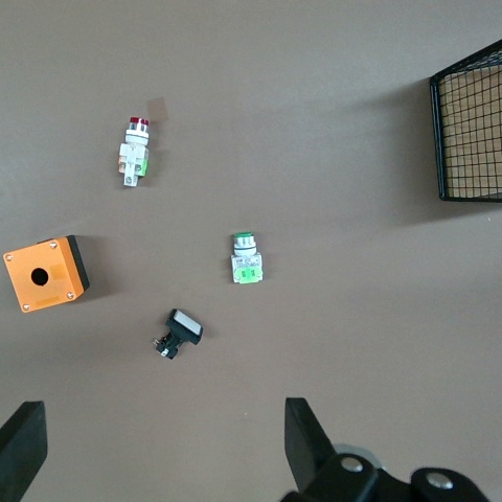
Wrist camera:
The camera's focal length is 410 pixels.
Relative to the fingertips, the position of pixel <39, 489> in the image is lower.
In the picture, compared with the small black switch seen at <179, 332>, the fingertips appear lower.
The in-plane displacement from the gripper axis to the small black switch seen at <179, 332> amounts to 0.9 centimeters left and 6.8 centimeters down.
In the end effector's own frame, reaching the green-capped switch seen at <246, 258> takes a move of 7.7 centimeters right, 2.7 centimeters up and 35.8 centimeters forward.
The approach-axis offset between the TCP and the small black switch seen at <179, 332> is 35.4 centimeters.
